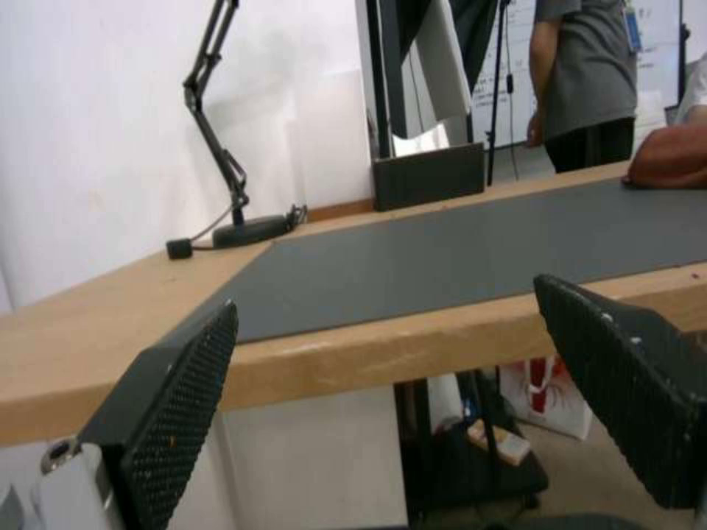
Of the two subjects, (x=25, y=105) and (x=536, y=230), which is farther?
(x=25, y=105)

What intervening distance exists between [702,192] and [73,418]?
2.137ft

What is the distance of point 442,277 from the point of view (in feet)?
1.137

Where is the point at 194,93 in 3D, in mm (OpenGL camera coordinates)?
(-324, 264, -733)

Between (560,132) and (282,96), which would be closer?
(282,96)

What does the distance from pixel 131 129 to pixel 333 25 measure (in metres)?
0.579

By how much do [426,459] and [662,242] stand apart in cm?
99.4

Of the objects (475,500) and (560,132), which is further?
(560,132)

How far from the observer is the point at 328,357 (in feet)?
0.878

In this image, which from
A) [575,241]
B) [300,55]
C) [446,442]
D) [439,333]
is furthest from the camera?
[446,442]

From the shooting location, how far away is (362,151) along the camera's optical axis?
0.876 m

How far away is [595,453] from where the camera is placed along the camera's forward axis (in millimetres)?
1215

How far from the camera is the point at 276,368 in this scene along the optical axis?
271mm

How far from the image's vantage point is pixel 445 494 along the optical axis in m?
1.083

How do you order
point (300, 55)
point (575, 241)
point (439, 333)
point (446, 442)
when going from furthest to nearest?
point (446, 442) > point (300, 55) > point (575, 241) > point (439, 333)

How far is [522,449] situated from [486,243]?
3.204 ft

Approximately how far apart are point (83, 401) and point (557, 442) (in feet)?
4.692

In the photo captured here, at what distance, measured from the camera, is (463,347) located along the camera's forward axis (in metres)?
0.265

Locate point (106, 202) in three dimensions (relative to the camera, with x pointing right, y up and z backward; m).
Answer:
(-0.693, 0.133, -1.005)

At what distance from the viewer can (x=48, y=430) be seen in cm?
28.7

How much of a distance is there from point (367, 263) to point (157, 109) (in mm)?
807

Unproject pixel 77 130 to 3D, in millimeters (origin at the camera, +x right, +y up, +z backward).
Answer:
(-732, 270, -949)

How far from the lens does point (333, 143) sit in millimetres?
880
